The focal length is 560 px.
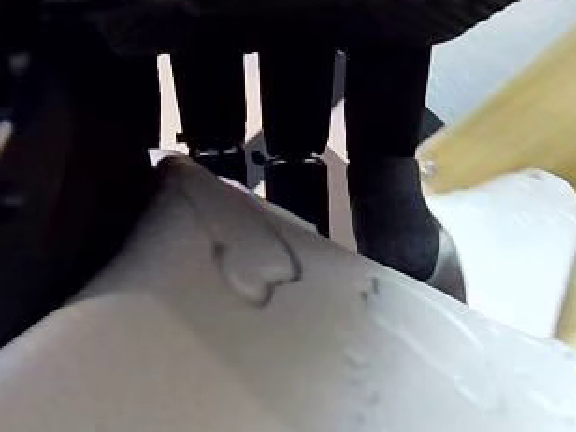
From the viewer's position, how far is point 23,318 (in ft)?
0.202

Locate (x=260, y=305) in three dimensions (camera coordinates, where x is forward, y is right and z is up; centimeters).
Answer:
(7.1, -0.3, -1.1)

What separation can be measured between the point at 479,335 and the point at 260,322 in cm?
3.5

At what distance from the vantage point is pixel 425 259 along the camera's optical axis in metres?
0.115

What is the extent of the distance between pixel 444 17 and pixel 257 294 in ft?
0.136

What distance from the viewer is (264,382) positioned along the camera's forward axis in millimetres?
65

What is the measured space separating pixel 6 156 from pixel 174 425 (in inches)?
1.24

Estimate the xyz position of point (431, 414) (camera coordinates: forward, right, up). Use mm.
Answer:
(73, 17, -24)

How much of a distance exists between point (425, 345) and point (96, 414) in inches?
1.76

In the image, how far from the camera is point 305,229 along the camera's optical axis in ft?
0.285

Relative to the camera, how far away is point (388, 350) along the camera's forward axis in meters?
0.076

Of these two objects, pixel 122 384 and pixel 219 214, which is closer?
pixel 122 384

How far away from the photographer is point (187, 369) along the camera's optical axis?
2.41 inches

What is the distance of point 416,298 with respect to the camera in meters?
0.085

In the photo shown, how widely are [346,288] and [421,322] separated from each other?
12 mm

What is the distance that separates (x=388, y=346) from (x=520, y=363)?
0.89 inches

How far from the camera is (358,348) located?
74 millimetres

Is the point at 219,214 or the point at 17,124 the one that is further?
the point at 219,214

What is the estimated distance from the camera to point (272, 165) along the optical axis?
0.413 ft

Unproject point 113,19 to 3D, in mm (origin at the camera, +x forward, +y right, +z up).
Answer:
(64, -20, 23)

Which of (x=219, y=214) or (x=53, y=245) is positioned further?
(x=219, y=214)
